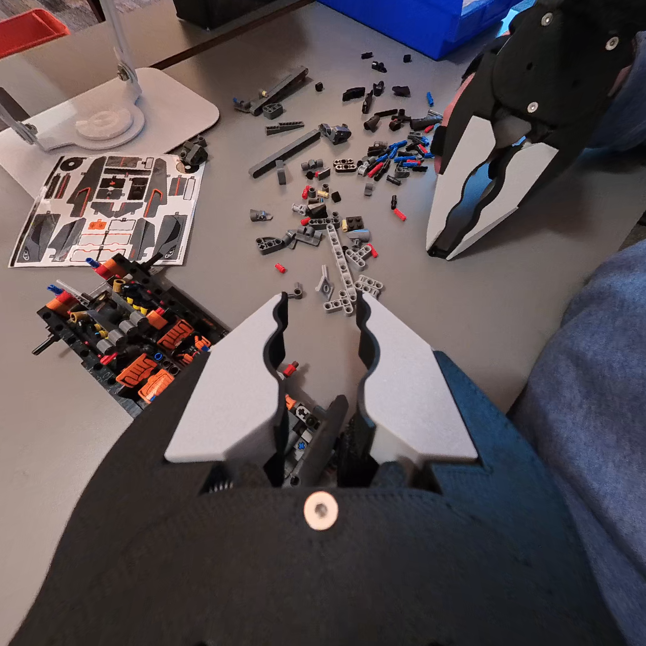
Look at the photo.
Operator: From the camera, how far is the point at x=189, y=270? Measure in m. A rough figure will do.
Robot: 0.25 meters
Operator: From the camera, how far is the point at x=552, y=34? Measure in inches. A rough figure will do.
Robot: 6 inches
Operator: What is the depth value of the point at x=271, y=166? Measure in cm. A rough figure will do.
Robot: 31 centimeters
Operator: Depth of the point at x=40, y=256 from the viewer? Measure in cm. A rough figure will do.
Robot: 25 centimeters
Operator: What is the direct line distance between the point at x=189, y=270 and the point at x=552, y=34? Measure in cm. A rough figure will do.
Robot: 31 centimeters
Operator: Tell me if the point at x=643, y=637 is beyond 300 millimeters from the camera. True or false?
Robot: False
